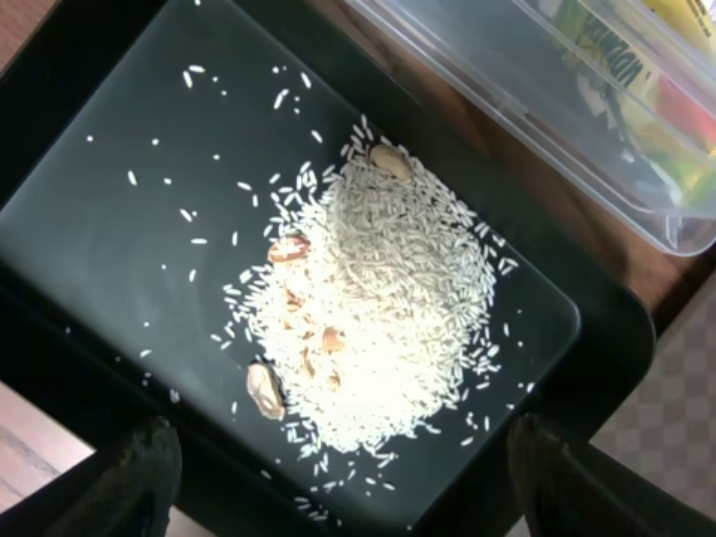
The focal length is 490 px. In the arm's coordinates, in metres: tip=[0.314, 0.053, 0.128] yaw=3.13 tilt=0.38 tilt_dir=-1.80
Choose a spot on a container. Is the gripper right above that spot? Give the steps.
Container: at (554, 87)
Where the gripper would land: (313, 319)
Error right in the picture ≈ 0.102 m
Error up in the picture ≈ 0.103 m
Picture right, in the arm's axes = (cos(yaw), sin(yaw)) = (cos(3.13), sin(3.13)) = (-1.000, 0.012)
Picture up, in the arm's axes = (-sin(yaw), cos(yaw)) = (-0.012, -1.000)
Move = error right * picture right + error up * picture up = 0.102 * (-1.000, 0.012) + 0.103 * (-0.012, -1.000) = (-0.103, -0.102) m
Target = tip + move = (0.314, 0.053) + (-0.103, -0.102) = (0.211, -0.049) m
Distance to move = sqrt((-0.103)^2 + (-0.102)^2) = 0.145 m
Lined up (within 0.02 m)? 0.145 >= 0.02, so no
